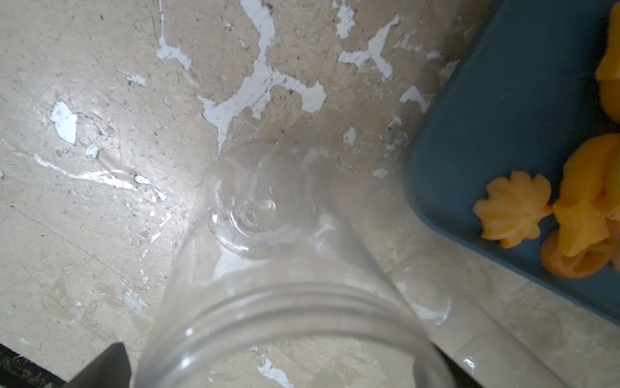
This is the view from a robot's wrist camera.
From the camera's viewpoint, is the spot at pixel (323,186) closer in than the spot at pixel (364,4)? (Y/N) N
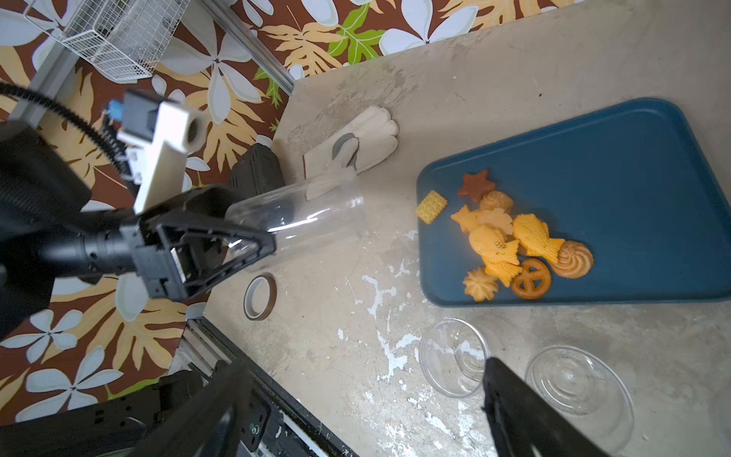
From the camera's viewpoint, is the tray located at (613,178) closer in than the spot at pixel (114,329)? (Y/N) Y
